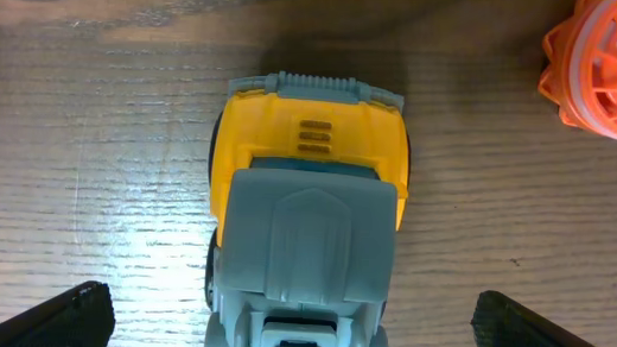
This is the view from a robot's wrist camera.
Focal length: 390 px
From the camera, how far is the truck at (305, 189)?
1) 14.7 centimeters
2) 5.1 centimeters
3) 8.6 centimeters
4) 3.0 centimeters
3)
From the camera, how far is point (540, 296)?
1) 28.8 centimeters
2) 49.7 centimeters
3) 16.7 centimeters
3)
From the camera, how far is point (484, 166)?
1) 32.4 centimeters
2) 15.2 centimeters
2)
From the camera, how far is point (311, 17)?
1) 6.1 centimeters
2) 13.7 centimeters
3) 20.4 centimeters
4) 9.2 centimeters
2)
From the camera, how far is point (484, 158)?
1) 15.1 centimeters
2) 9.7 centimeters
1)
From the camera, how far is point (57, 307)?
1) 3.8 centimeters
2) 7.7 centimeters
2)
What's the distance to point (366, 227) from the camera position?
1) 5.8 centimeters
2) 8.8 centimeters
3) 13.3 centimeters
2)
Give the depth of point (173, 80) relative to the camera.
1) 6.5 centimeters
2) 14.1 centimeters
2)
